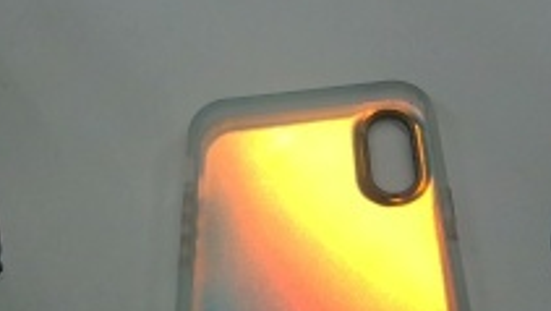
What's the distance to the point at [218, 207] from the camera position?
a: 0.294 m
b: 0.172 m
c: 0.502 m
b: 0.172 m
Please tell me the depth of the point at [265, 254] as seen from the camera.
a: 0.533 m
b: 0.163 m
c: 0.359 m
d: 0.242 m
b: 0.163 m
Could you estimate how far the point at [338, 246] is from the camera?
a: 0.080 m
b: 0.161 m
b: 0.161 m
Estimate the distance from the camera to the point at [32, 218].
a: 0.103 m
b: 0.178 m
b: 0.178 m
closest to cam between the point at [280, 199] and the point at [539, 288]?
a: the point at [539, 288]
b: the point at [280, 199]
a: the point at [539, 288]
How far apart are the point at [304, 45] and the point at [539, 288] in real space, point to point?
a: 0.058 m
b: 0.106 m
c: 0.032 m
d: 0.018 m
b: 0.106 m
